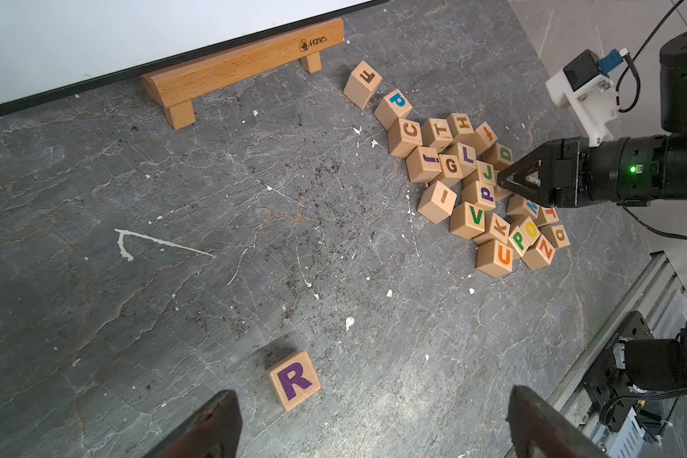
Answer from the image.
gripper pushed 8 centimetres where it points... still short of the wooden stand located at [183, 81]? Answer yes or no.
Yes
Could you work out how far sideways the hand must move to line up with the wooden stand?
Left: 14.0 centimetres
